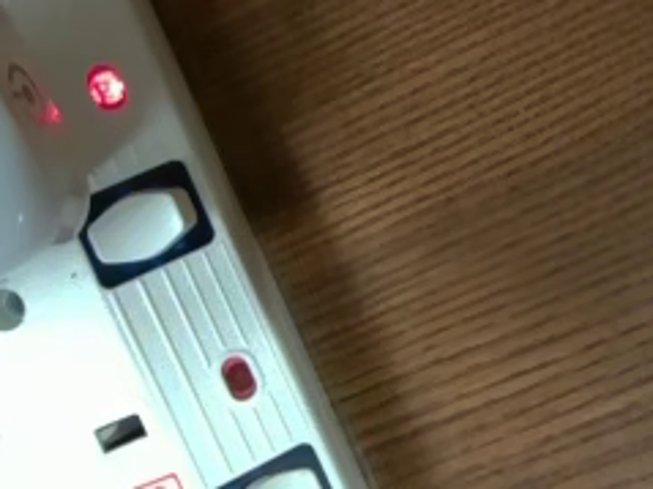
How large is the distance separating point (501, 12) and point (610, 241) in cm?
4.7

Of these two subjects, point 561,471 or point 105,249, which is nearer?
point 105,249

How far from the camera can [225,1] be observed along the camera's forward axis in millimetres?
163

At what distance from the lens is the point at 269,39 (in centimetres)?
16.4

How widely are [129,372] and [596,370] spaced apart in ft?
0.28

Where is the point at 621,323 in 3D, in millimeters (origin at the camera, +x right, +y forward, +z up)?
(56, 167, -15)

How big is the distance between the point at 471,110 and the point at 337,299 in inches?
1.72

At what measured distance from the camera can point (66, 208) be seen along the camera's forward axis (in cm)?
13.2

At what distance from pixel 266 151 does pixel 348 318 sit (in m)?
0.04

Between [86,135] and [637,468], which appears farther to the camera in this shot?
[637,468]

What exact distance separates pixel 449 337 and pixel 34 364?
2.94 inches

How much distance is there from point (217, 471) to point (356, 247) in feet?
0.16

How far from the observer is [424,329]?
6.71 inches

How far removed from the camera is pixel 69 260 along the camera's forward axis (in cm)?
14.8

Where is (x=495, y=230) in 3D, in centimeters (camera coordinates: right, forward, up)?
(3.2, 16.6, 0.3)

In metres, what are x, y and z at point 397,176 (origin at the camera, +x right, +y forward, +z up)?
(0.013, 0.166, 0.013)

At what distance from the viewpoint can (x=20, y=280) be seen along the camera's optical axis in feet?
0.49

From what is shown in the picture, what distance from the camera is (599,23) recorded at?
0.16 meters

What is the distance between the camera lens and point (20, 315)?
0.495ft

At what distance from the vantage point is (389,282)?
0.17 m
